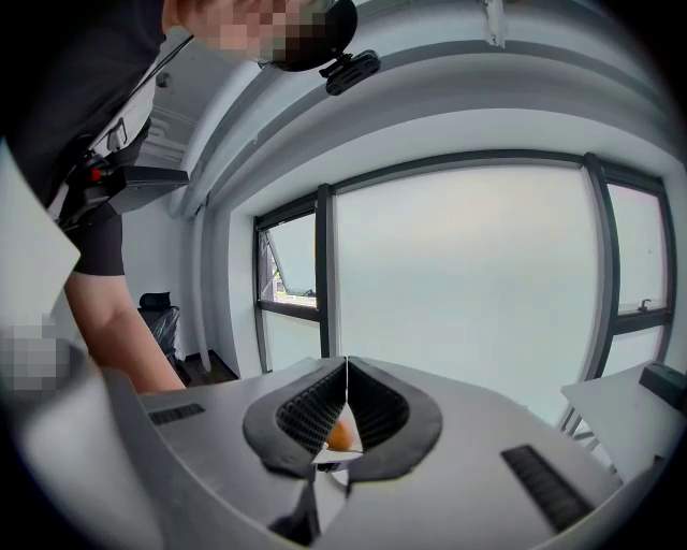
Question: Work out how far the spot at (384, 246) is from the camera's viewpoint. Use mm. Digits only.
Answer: 896

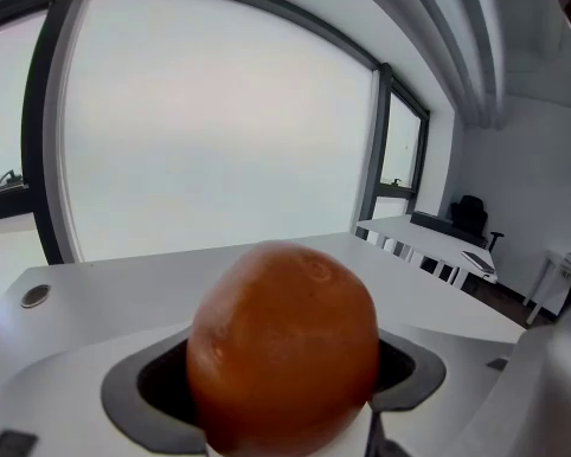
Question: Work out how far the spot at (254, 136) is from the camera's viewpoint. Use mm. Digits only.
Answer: 713

